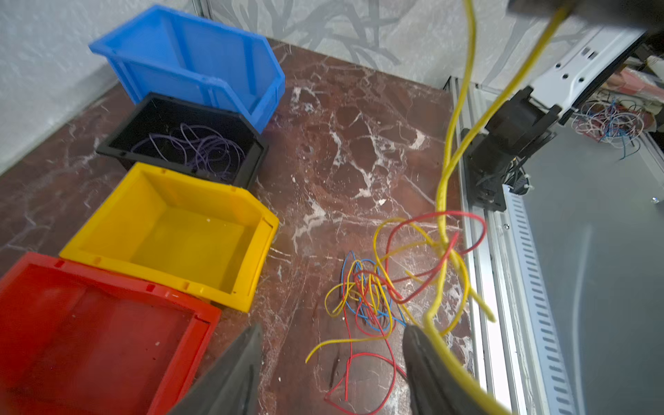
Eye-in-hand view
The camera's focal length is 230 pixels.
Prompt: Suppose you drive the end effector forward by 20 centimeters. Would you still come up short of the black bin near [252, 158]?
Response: yes

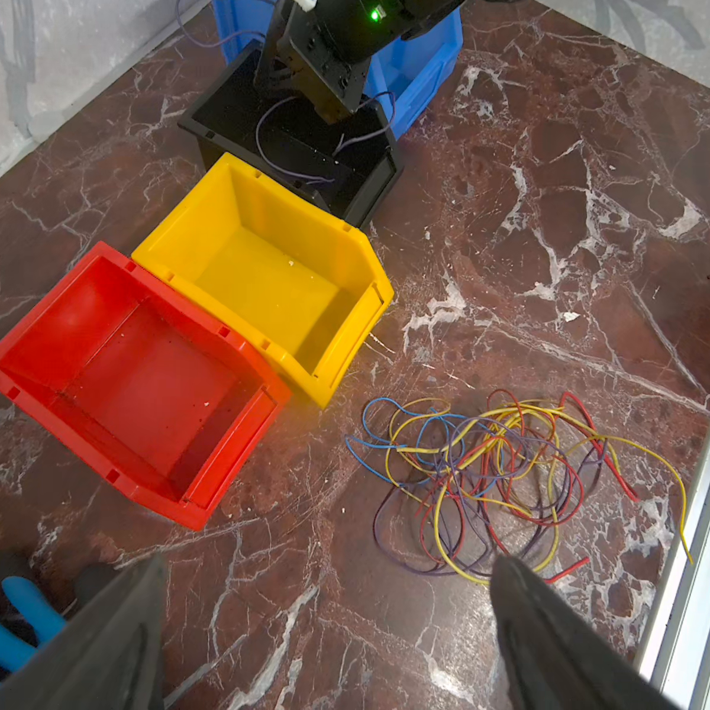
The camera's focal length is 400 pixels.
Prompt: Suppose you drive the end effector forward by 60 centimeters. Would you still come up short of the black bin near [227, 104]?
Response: no

